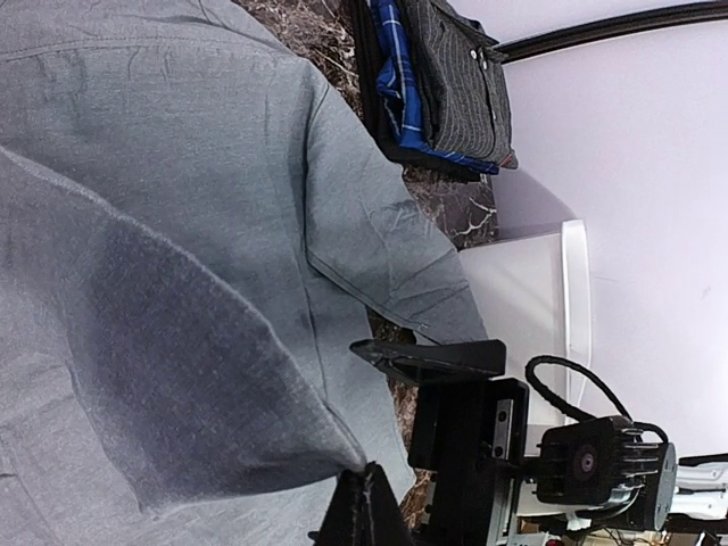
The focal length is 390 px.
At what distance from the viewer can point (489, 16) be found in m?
0.545

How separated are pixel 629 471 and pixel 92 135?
325 millimetres

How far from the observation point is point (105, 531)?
18.1 cm

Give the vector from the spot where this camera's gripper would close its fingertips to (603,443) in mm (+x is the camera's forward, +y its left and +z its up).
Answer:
(30, -96, -12)

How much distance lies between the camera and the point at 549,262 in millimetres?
398

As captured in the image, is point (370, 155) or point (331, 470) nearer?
point (331, 470)

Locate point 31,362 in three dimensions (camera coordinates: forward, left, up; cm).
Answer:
(16.7, 18.5, -5.0)

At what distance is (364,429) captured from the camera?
1.238 feet

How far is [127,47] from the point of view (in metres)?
0.200

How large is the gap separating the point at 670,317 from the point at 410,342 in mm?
534

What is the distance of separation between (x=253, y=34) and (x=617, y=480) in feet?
1.264

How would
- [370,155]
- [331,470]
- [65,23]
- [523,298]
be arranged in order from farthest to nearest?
[523,298]
[370,155]
[65,23]
[331,470]

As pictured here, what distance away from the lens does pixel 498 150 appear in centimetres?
45.8

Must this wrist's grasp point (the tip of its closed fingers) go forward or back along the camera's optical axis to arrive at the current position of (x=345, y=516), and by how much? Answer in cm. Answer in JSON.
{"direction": "back", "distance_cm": 2.5}

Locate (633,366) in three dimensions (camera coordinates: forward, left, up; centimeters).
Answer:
(61.3, -54.6, -18.1)

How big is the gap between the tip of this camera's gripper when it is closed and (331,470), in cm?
2.2

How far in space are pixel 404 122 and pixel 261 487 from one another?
1.176ft

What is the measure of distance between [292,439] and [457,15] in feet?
1.635

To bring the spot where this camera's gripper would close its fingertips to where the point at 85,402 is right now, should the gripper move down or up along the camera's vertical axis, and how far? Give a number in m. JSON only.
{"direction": "down", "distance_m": 0.022}

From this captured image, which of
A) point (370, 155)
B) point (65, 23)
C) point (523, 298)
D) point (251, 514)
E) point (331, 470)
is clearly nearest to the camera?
point (331, 470)

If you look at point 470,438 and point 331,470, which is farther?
point 470,438

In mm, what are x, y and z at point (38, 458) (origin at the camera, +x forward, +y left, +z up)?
(160, 187, -109)

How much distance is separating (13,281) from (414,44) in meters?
0.415

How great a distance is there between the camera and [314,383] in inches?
13.03

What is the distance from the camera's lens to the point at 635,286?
1.961 ft

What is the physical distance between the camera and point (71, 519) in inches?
6.54
